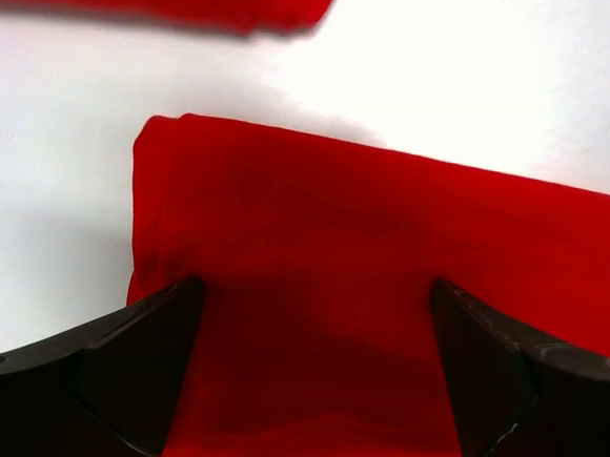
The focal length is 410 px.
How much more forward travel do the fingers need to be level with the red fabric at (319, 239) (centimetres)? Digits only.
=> 1.1
